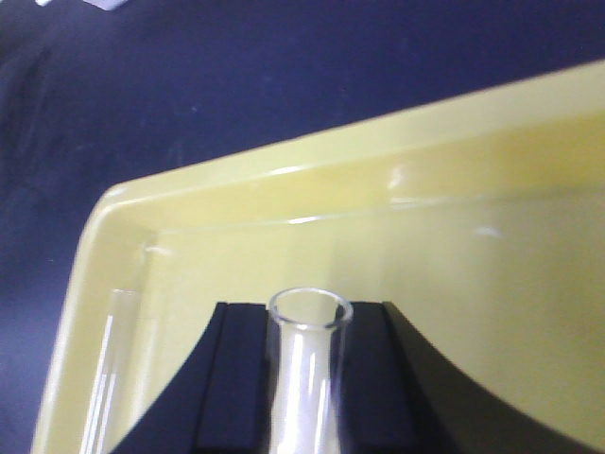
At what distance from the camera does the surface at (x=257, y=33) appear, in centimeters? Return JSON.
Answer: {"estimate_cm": 28.6}
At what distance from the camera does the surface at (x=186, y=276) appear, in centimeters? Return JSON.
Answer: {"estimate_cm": 26.8}
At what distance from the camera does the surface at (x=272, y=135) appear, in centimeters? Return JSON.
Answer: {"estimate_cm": 24.9}
